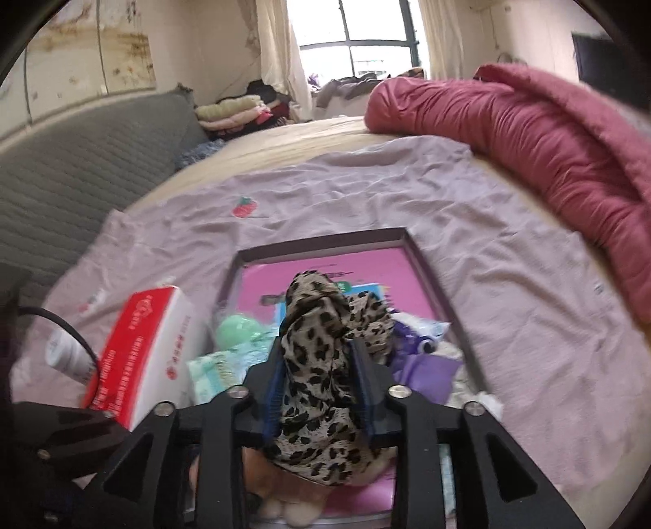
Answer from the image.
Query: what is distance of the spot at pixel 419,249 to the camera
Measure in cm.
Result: Approx. 26.7 centimeters
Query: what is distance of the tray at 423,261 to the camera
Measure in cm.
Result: Approx. 26.0 centimeters
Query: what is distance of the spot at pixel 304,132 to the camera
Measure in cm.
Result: Approx. 117.0 centimeters
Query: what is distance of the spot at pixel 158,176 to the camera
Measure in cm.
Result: Approx. 104.5 centimeters
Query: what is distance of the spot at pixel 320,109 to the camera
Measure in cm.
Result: Approx. 234.8 centimeters
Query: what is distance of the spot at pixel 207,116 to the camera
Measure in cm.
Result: Approx. 148.9 centimeters
